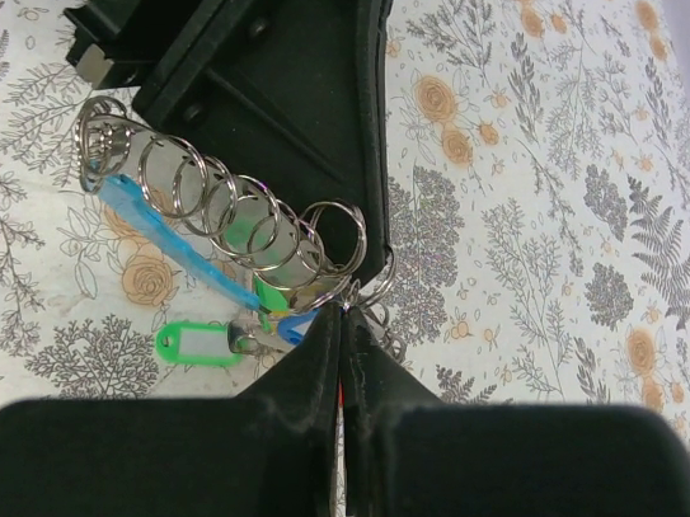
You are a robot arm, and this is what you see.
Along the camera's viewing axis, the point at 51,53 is 26.8 cm out.
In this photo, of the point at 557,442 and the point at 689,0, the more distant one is the point at 689,0.
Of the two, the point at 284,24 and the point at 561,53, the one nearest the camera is the point at 284,24.
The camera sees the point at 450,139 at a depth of 38.5 cm.
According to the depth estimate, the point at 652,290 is 46.2 cm from the camera.
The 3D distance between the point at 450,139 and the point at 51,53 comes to 27.0 cm.
